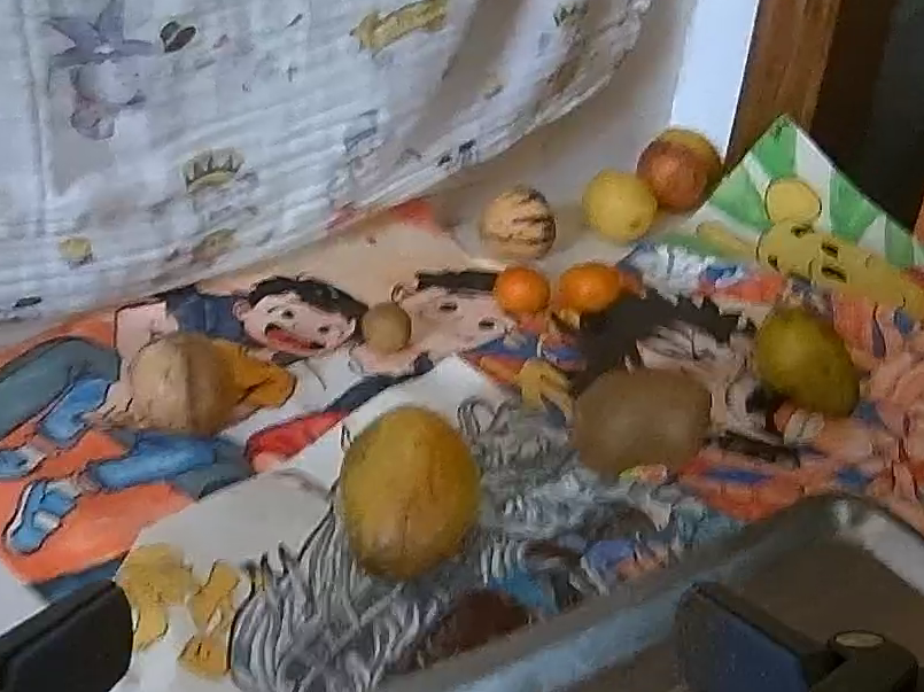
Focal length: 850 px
1. Measuring x from the photo's centre, increasing to the left, is the red apple's horizontal error positive or negative?
negative
2. If a robot cleared objects in order of distance from the camera, farthest first, would the yellow-brown fruit at <408, 491> be cleared before the lemon?
no
3. Which half of the photo, left or right, would you crop off to get rid of the green fruit at <802, 360>?
right
